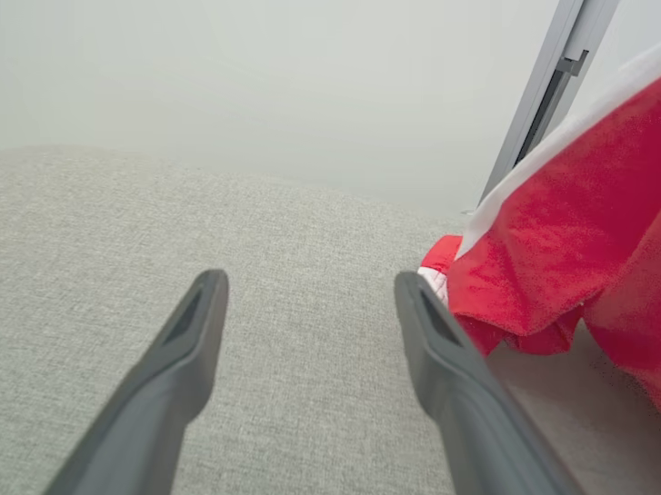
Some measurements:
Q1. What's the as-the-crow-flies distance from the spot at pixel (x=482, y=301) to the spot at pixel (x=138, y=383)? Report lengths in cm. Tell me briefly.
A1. Best guess: 17 cm.

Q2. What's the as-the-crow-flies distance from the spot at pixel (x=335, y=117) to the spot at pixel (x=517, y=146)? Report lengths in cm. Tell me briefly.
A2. Best guess: 28 cm.

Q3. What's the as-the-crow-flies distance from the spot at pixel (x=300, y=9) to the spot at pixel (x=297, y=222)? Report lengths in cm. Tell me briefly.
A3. Best guess: 39 cm.

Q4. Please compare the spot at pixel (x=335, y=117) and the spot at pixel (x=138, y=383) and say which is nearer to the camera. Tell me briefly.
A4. The spot at pixel (x=138, y=383).

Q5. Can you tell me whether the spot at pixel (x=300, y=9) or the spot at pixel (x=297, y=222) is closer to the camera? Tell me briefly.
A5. Closer: the spot at pixel (x=297, y=222)

